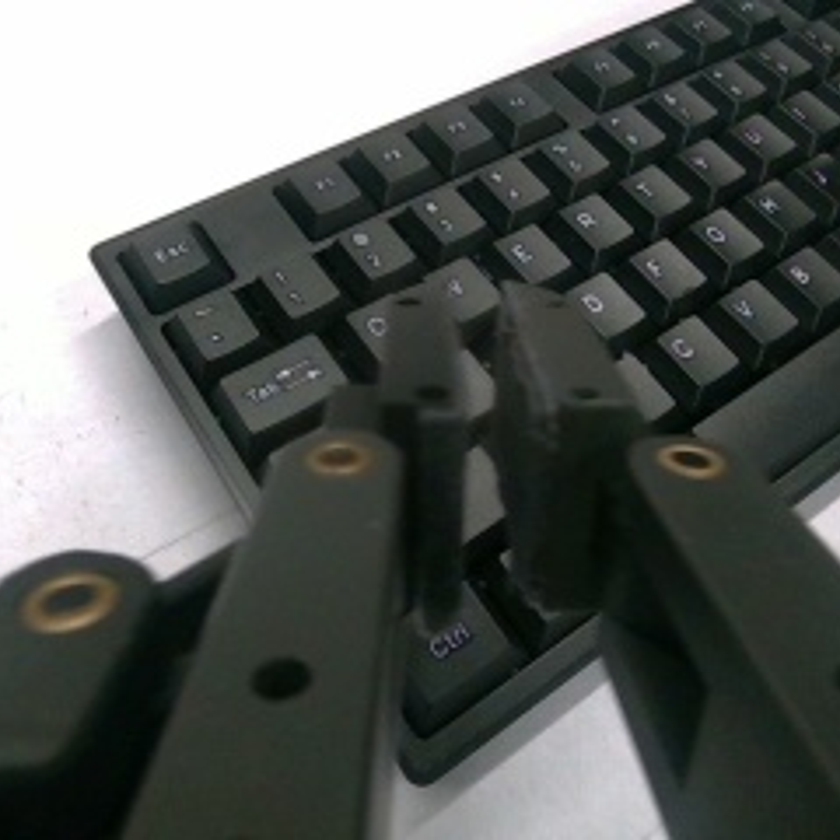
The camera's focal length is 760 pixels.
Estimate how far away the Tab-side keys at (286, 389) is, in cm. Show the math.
True span ≈ 2.4 cm
Endpoints: (228, 430), (332, 358)
Apparent span = √((332 − 228)² + (430 − 358)²) = 126 px
Depth = focal length × true span ÷ apparent span = 760 × 2.4 ÷ 126 = 14.5 cm
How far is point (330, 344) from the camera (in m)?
0.156
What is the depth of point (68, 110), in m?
0.209
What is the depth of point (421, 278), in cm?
16.5
